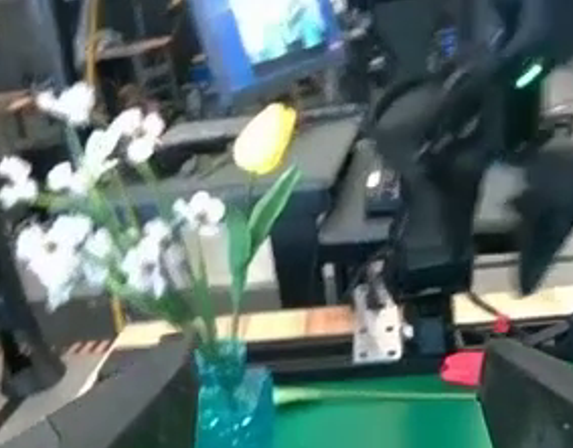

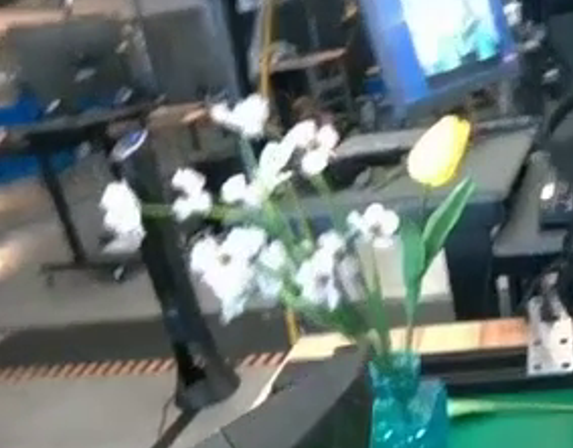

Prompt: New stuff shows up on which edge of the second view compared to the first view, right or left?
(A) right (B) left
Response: B

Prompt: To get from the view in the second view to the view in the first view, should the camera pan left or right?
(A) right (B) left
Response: A

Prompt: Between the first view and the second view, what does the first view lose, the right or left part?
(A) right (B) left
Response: B

